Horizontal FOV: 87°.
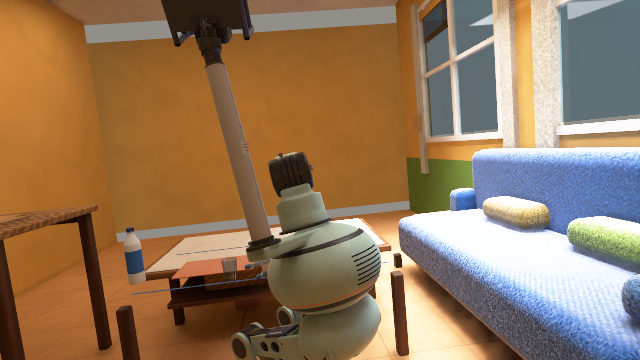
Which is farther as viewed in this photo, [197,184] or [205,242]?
[197,184]

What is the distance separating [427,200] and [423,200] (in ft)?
0.408

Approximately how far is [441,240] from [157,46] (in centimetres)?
473.8

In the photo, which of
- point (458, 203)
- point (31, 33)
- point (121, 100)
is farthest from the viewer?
point (121, 100)

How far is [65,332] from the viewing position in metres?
2.047

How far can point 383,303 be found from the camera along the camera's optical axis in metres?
2.029

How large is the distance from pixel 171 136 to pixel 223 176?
0.933 m

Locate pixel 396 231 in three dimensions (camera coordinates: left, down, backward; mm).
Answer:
(-811, 546, -3605)

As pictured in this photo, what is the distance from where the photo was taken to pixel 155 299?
2.414 metres

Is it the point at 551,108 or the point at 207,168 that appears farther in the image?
the point at 207,168

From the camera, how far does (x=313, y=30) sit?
498.6 cm

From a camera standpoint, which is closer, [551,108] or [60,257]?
[551,108]

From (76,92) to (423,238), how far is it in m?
4.000

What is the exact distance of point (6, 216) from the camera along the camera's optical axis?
5.184 feet

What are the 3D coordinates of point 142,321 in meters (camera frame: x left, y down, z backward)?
(1.094, 0.872, -2.095)

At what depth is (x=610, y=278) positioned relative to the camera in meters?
1.206

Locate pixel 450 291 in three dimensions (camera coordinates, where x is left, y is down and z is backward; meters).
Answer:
(-0.658, 0.562, -1.714)

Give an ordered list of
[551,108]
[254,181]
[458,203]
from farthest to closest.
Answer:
[458,203] > [551,108] > [254,181]

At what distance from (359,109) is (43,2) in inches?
151.83

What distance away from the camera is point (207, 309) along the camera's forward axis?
2.175 m

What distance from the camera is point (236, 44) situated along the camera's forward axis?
16.094 feet

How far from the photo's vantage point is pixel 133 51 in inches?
188.52

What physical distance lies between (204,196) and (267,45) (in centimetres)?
240.1
